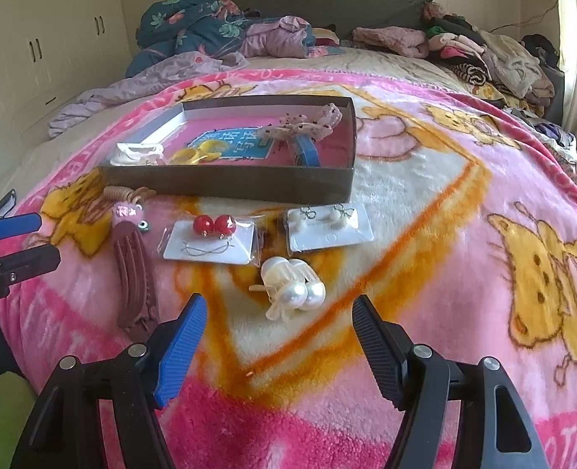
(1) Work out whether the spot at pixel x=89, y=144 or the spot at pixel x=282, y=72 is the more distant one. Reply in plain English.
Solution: The spot at pixel x=282, y=72 is deeper.
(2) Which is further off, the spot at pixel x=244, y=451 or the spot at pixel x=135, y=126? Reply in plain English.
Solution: The spot at pixel x=135, y=126 is the more distant one.
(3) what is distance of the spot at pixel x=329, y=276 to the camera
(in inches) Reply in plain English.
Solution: I'd say 7.1 inches.
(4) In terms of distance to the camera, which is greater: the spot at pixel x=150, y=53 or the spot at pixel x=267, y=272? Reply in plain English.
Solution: The farther one is the spot at pixel x=150, y=53.
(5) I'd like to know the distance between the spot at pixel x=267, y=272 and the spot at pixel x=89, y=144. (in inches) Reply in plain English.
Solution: Looks like 22.2 inches.
